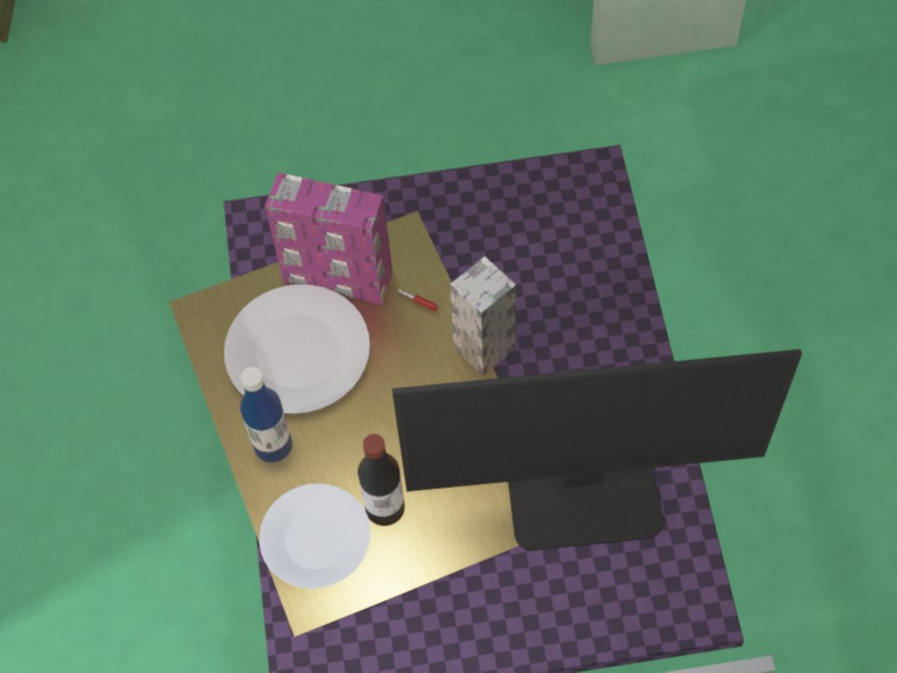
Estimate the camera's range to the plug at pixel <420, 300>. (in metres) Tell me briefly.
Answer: Somewhere near 2.46 m.
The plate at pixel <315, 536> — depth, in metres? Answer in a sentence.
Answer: The camera is 2.28 m from the plate at pixel <315, 536>.
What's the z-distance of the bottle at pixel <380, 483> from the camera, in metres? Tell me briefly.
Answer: About 2.16 m from the camera.
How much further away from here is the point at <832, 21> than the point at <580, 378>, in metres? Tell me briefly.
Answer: About 1.57 m further away.
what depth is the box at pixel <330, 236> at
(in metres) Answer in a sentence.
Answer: Its depth is about 2.33 m.
